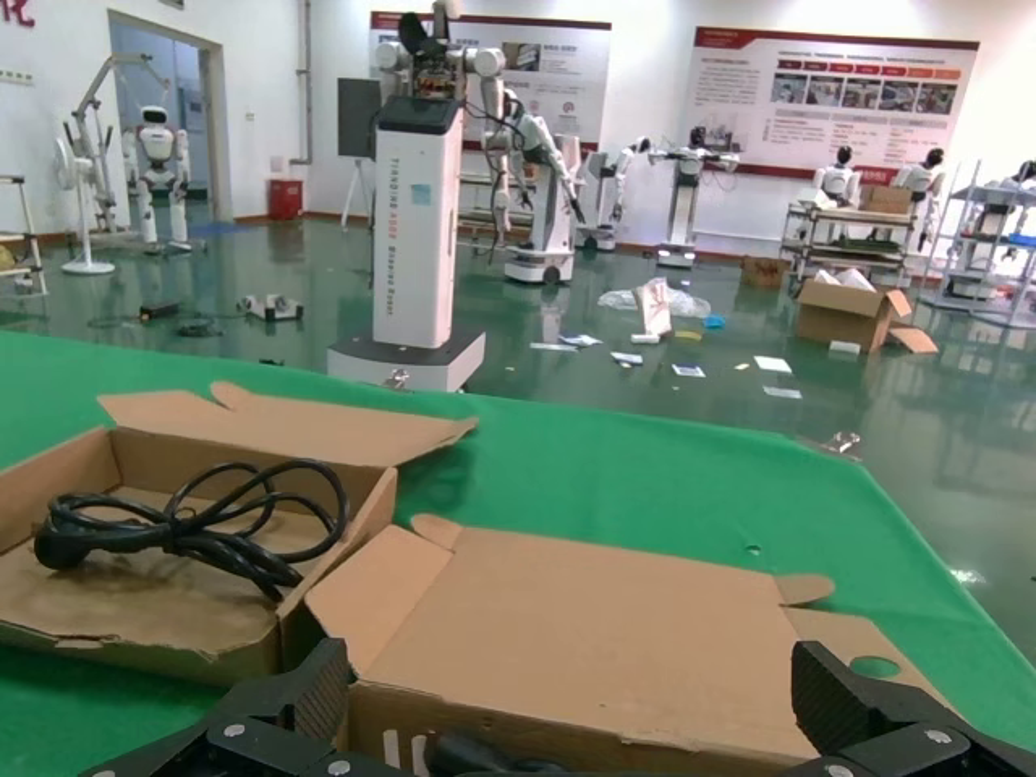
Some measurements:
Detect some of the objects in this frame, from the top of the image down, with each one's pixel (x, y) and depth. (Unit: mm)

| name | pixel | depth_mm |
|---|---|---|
| wall poster | [557, 68] | 6861 |
| wall poster | [785, 102] | 6499 |
| white humanoid robot | [165, 149] | 5168 |
| white pedestal fan | [73, 172] | 4742 |
| white humanoid robot | [925, 180] | 5966 |
| white humanoid robot | [602, 182] | 6985 |
| white humanoid robot | [839, 182] | 6196 |
| red box | [285, 196] | 6935 |
| brown cardboard box | [889, 199] | 6103 |
| metal cart | [798, 238] | 6383 |
| white humanoid robot | [677, 251] | 6967 |
| white humanoid robot | [549, 251] | 5417 |
| brown cardboard box | [756, 272] | 6553 |
| metal cart | [28, 277] | 4087 |
| clear plastic bag | [682, 303] | 4904 |
| brown cardboard box | [827, 313] | 4629 |
| white humanoid robot | [413, 342] | 2658 |
| black power cable | [67, 536] | 396 |
| brown cardboard box | [156, 612] | 389 |
| brown cardboard box | [580, 656] | 336 |

